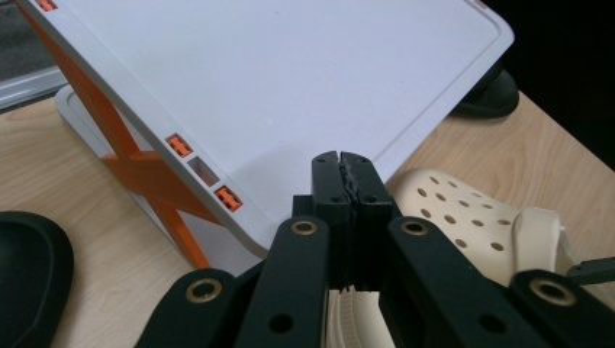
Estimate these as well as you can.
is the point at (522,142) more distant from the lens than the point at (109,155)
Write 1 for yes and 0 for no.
1

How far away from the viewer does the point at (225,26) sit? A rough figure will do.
Judging by eye, the point at (225,26) is 150 mm from the camera.

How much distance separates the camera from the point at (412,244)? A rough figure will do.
The z-distance from the camera to the point at (412,244) is 67 mm.

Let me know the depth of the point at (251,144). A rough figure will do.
The point at (251,144) has a depth from the camera of 124 mm.

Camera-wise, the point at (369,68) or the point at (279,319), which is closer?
Of the point at (369,68) and the point at (279,319), the shallower in depth is the point at (279,319).

